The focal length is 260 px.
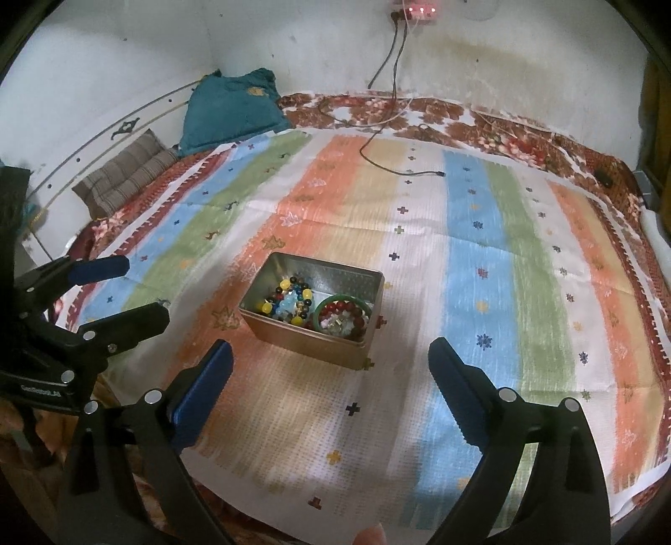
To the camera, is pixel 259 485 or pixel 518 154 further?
pixel 518 154

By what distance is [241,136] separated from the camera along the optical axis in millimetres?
745

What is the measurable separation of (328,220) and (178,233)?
31.2 centimetres

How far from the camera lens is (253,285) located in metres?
0.29

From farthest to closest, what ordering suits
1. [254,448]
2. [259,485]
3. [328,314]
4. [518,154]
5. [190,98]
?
[190,98] → [518,154] → [328,314] → [254,448] → [259,485]

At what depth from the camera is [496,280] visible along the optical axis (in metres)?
0.34

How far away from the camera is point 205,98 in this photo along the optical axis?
804 millimetres

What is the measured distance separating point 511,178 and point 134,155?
46.38 inches

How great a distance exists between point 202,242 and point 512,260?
1.792ft

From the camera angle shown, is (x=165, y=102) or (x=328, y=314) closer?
(x=328, y=314)

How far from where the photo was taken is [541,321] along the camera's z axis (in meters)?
0.28

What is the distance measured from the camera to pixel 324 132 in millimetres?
719

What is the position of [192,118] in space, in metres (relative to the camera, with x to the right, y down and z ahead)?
(-0.566, -0.620, 0.772)

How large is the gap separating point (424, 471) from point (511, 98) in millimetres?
1155

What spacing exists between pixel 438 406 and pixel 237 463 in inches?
8.62

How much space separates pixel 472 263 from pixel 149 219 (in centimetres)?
69.6

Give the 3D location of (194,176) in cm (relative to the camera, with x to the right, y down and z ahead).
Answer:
(-40.1, -28.2, 62.3)

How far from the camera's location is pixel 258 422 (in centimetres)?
23.1

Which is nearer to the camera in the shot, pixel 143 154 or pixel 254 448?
pixel 254 448

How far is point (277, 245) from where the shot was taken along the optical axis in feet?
1.34

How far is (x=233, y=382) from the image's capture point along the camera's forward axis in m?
0.27

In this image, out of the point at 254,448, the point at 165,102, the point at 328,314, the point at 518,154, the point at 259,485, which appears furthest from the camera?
the point at 165,102

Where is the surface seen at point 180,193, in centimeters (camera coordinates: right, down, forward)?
(-40.6, -21.5, 56.8)
